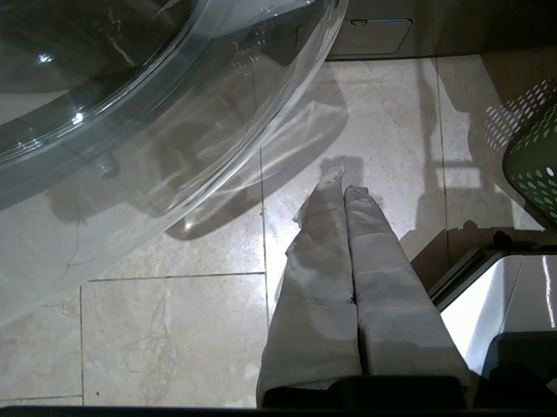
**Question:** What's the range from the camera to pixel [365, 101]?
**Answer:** 67.5 cm.

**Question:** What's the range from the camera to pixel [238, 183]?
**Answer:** 68.3 cm.

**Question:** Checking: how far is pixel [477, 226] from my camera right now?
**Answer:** 64.9 cm.

